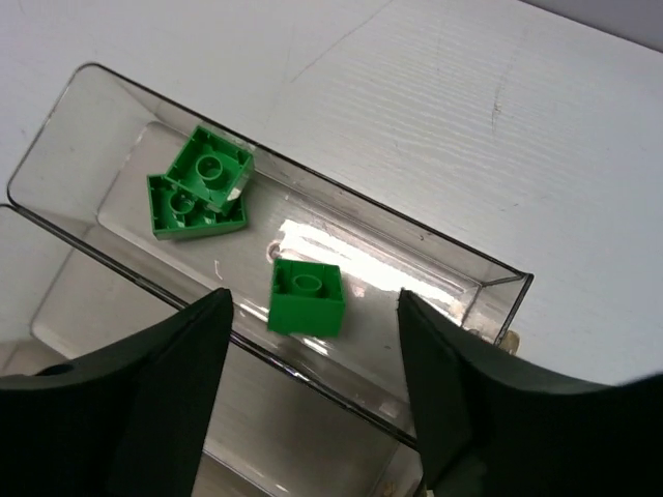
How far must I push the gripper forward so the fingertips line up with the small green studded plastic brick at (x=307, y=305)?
1.7 cm.

